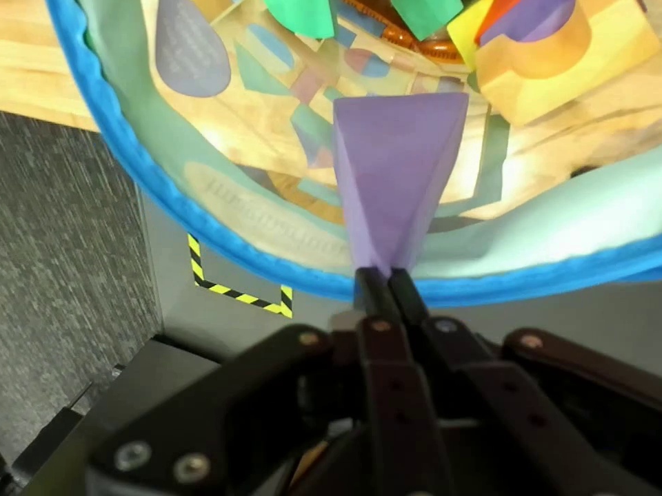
From where the picture was taken, the spot at pixel (349, 459) is about 0.086 meters away.
In this image, the depth of the spot at pixel (163, 108) is roughly 0.230 meters.
The 3D distance between the spot at pixel (105, 110) and the spot at pixel (639, 319) comes to 1.700 meters.
